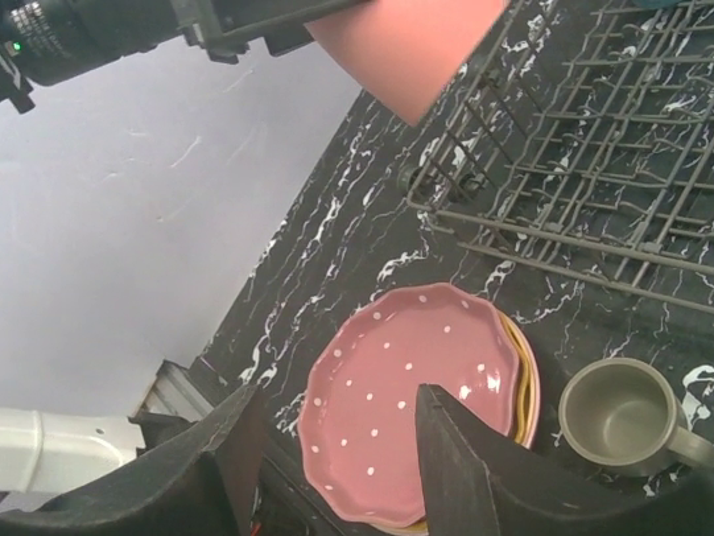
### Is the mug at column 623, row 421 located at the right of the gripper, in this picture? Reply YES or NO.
YES.

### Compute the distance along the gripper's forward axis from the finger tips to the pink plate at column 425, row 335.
I'd say 0.21 m.

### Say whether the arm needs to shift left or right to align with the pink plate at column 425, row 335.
Right, I think.

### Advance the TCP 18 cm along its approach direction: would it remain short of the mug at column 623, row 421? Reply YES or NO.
NO.

